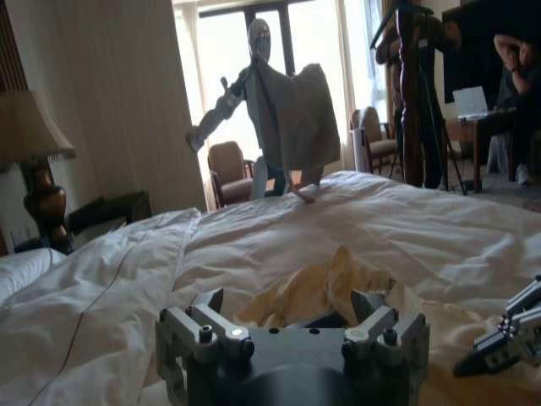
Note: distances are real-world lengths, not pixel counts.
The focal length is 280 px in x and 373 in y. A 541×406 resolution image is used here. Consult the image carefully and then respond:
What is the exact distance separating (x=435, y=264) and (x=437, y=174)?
8.200ft

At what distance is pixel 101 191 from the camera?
9.998 ft

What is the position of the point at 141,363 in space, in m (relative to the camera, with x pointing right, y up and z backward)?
(-0.267, -0.237, -0.549)

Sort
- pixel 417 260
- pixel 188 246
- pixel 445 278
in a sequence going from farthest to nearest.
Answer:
1. pixel 188 246
2. pixel 417 260
3. pixel 445 278

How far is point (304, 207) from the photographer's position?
1288mm

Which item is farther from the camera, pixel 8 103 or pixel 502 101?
pixel 502 101

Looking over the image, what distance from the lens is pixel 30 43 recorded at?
226.0cm

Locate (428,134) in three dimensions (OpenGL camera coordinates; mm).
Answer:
(1527, 535, -2712)

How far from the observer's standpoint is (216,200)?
3482mm

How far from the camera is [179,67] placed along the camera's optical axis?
10.581 ft

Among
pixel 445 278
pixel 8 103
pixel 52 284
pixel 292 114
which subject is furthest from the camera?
pixel 8 103

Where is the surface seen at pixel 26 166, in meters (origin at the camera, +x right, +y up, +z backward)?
(-1.568, 0.188, -1.729)

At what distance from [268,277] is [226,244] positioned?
0.355 metres

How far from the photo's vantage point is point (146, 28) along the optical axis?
308.1 cm

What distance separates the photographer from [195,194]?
3355 mm

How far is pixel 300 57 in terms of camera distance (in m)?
4.665

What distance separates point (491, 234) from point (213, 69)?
13.855ft

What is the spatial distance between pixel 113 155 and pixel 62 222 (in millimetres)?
1426

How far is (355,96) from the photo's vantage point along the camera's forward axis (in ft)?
15.312

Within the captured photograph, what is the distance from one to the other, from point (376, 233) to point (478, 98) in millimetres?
3295

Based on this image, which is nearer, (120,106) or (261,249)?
(261,249)

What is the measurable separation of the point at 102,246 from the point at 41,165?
109.3cm

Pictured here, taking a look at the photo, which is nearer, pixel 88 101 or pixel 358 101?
pixel 88 101
